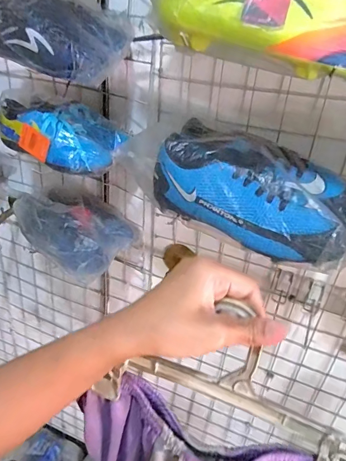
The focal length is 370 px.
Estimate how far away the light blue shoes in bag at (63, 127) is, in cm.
58.2
